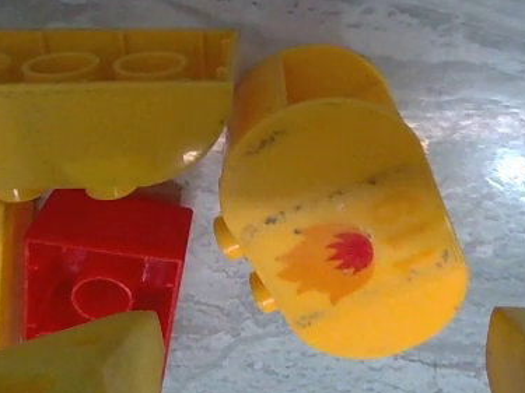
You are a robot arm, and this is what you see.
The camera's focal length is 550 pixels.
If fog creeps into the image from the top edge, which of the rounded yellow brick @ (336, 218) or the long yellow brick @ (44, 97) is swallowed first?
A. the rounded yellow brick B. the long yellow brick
B

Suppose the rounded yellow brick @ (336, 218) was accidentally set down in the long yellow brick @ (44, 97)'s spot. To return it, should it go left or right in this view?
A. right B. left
A

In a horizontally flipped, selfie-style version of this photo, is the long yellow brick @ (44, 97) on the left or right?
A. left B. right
B

